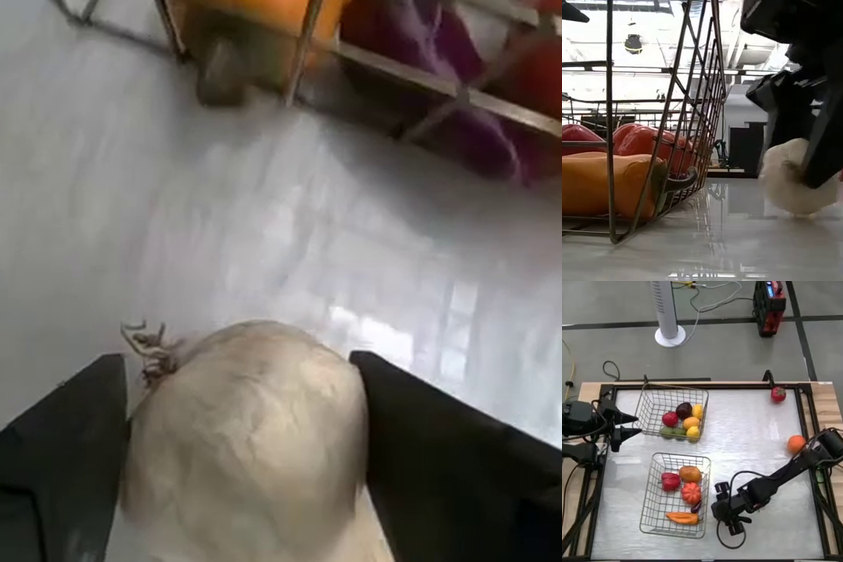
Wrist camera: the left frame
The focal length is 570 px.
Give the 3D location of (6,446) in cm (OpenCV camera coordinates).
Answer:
(-3.3, 2.0, 6.4)

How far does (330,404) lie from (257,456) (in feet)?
0.048

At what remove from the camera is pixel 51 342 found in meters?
0.127

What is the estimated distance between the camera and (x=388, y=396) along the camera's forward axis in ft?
0.300

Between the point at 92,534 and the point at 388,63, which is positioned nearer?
the point at 92,534

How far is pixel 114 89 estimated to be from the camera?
143 mm

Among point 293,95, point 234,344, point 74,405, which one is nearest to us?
point 74,405

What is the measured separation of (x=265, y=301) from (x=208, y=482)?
0.187 ft

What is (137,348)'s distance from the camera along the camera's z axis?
0.422 ft

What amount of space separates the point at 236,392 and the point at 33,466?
37 mm

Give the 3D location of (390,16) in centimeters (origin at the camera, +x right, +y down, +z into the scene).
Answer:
(2.2, -5.6, 12.6)

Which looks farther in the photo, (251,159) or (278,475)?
(251,159)

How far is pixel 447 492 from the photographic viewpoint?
77 mm

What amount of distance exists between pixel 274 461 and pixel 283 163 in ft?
0.270

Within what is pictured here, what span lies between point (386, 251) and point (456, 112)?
0.114 feet

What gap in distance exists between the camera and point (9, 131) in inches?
5.34

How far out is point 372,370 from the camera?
10.0cm

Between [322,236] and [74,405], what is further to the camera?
[322,236]

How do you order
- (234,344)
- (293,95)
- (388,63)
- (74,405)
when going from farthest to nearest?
1. (293,95)
2. (388,63)
3. (234,344)
4. (74,405)

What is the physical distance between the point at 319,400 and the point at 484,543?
30mm

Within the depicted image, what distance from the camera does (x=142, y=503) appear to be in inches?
3.62

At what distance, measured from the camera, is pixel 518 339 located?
147 mm

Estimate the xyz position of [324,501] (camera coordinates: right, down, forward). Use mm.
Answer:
(6, 34, 90)
